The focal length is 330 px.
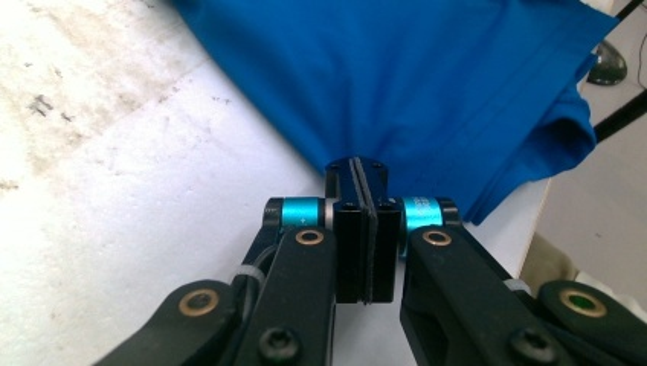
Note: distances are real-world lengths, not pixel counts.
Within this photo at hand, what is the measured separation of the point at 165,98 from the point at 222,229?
0.06 meters

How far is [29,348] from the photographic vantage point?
8.0cm

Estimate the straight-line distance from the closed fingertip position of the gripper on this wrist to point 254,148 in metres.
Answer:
0.04

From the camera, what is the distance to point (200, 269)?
0.317 feet

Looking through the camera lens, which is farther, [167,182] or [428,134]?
[428,134]

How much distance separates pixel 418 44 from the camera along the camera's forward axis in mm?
163

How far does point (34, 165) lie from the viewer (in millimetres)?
102

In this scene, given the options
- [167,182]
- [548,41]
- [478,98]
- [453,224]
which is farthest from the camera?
[548,41]

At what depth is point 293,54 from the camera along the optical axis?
127 millimetres

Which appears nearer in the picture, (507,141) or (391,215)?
(391,215)

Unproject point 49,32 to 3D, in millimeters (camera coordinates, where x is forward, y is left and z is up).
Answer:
(129, 107, 59)

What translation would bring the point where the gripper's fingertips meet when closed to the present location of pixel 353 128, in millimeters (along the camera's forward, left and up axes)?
(6, -1, 27)

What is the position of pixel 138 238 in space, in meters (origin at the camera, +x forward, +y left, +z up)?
(0.097, 0.055, -0.016)

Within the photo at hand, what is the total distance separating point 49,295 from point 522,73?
0.20m

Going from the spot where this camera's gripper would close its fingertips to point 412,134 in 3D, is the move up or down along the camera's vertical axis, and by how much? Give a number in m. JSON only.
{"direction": "up", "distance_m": 0.026}

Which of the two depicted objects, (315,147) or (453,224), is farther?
(315,147)

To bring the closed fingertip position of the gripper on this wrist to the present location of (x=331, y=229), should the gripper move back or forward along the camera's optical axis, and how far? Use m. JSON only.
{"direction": "back", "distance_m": 0.031}

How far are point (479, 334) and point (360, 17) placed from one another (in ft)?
0.51

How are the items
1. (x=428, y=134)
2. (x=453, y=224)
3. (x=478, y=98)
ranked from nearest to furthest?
(x=453, y=224), (x=428, y=134), (x=478, y=98)

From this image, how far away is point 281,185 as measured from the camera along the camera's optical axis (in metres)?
0.12

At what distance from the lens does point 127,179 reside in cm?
10.6

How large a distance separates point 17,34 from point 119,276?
4.23 inches

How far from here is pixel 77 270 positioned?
9.0 centimetres

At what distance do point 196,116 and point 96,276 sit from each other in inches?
2.42

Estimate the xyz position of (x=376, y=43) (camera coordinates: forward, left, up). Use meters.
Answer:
(0.156, -0.025, 0.066)

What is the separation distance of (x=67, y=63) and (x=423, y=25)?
158 millimetres

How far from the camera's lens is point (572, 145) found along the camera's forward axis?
142mm
